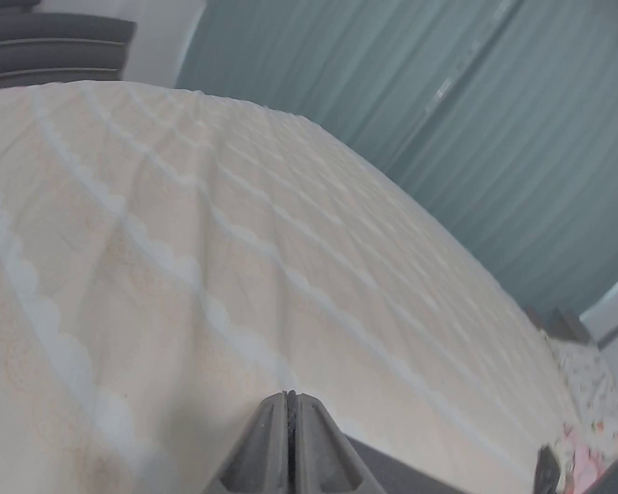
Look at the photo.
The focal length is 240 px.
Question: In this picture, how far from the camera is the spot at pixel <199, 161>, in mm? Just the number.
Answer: 239

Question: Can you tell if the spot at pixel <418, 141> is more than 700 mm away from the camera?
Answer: yes

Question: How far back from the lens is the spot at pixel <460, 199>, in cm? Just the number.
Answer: 122

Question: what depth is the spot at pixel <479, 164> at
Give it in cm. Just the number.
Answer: 113

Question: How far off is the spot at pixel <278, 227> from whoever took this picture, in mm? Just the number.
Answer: 229

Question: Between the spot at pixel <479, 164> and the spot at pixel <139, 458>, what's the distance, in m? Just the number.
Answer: 1.54

